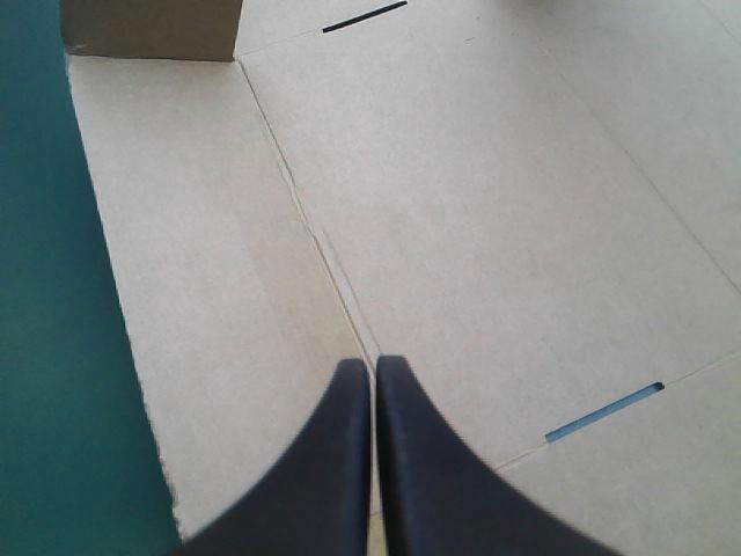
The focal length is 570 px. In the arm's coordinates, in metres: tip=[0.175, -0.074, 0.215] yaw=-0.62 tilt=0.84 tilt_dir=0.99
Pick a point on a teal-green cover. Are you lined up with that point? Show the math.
Teal-green cover: pixel (83, 489)
Spot straight below the gripper: (387, 476)
Gap right in the image: about -0.136 m
Gap up in the image: about -0.001 m
Image right, in the arm's axes = (cos(yaw), sin(yaw)) = (cos(-0.62), sin(-0.62)) = (0.814, -0.581)
Image up, in the arm's axes = (-sin(yaw), cos(yaw)) = (0.581, 0.814)
Move = gap right * image right + gap up * image up = -0.136 * (0.814, -0.581) + (-0.001) * (0.581, 0.814) = (-0.111, 0.078) m
Goal = tip + move = (0.175, -0.074) + (-0.111, 0.078) = (0.064, 0.004) m
Distance to move = sqrt((-0.111)^2 + 0.078^2) = 0.136 m
Lined up (within 0.02 m)? 0.136 >= 0.02, so no
